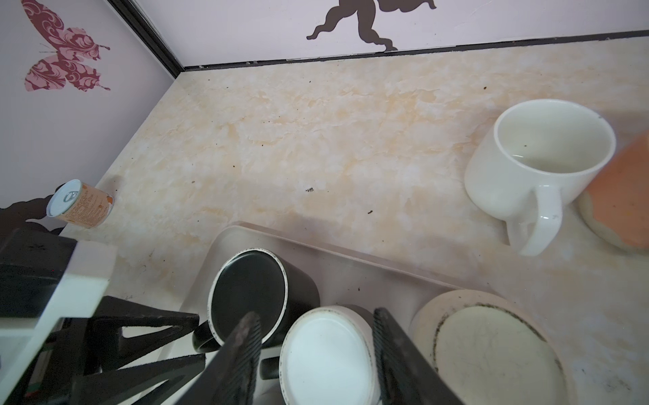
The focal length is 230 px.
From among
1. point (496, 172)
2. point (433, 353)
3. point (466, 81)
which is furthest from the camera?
point (466, 81)

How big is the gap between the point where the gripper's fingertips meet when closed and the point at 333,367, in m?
0.086

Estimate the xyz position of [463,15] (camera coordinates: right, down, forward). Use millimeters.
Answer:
(257, -286, 391)

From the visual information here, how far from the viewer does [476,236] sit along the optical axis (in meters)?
0.257

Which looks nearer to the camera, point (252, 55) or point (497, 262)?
point (497, 262)

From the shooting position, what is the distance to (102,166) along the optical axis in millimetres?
589

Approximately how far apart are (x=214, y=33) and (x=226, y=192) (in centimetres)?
43.2

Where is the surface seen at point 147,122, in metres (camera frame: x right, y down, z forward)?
(-0.438, -0.172, 0.596)

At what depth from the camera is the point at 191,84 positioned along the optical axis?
62.0 centimetres

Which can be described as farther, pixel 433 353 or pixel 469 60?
pixel 469 60

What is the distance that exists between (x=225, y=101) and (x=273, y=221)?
341mm

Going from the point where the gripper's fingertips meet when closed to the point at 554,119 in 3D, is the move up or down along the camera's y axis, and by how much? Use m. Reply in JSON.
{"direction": "up", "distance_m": 0.116}

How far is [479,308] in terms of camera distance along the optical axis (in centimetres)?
15.0

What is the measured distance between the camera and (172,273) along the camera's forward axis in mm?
355

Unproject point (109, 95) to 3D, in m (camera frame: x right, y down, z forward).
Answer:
(-0.528, -0.235, 0.584)

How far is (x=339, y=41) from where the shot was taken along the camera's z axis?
49.2 centimetres

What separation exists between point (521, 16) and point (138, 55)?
0.869 meters

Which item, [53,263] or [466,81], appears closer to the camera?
[53,263]

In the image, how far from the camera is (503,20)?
37.8 centimetres

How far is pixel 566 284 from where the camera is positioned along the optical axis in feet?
0.709

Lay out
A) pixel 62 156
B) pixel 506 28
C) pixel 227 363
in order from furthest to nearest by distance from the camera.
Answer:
pixel 62 156 → pixel 506 28 → pixel 227 363

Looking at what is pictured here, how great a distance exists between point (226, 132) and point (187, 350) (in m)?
0.360

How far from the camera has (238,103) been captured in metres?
0.514

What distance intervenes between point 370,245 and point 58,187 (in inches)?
27.81

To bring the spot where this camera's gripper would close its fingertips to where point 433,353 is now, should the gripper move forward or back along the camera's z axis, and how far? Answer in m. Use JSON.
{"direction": "forward", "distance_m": 0.053}

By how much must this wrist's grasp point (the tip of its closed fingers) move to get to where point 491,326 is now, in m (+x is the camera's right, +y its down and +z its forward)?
(0.114, 0.030, 0.050)

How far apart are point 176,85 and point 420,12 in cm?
62.9
